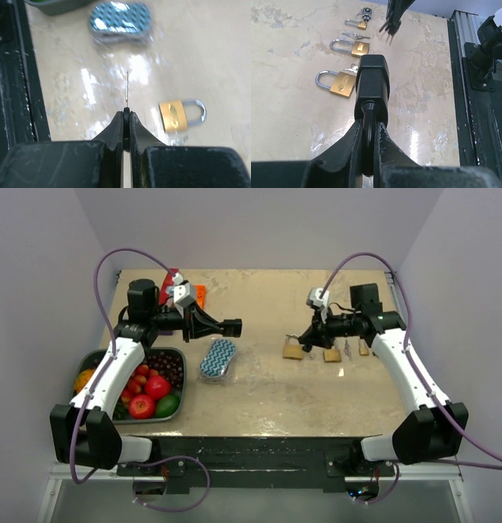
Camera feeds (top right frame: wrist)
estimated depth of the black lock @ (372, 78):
14.2 cm
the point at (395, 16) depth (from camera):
30.5 cm
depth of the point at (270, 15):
62.2 cm
